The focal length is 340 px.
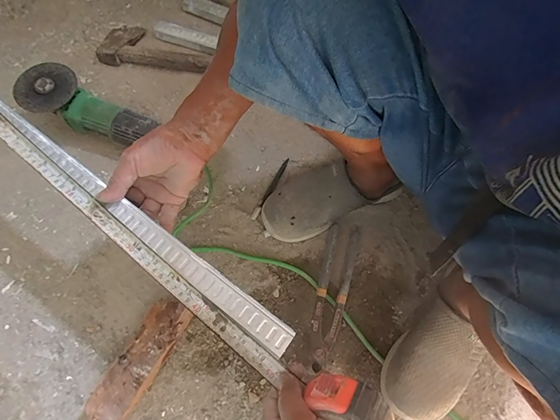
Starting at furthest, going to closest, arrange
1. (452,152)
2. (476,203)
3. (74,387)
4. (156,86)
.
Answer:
(156,86) > (74,387) > (452,152) > (476,203)

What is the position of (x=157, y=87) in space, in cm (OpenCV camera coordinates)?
(-24.4, -24.5, 69.0)

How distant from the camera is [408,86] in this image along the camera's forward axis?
0.296 metres

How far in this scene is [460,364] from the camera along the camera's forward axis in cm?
45.1

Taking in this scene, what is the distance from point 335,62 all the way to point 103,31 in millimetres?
708

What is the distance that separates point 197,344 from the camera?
480 millimetres

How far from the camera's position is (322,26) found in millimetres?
240

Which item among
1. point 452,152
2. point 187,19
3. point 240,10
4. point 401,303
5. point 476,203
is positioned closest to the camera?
point 240,10

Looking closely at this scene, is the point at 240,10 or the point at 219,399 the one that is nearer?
the point at 240,10

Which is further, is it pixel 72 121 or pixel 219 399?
pixel 72 121

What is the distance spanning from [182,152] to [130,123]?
0.239m

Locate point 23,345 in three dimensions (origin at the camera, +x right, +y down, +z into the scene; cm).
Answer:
(-34.9, 18.4, 46.9)

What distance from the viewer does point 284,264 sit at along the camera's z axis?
1.769 ft

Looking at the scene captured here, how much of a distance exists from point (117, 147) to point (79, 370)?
0.364 meters

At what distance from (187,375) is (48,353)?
19.0cm

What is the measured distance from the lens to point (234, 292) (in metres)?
0.370

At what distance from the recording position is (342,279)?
52.7cm

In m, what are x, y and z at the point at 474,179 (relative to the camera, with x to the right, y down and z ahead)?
(0.192, -0.030, 0.342)

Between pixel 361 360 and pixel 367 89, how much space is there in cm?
37.6

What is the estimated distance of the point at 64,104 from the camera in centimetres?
56.7

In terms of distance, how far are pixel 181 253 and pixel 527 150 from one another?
0.322 metres

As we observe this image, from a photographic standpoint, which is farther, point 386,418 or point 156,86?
point 156,86

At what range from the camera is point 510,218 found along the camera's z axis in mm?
275
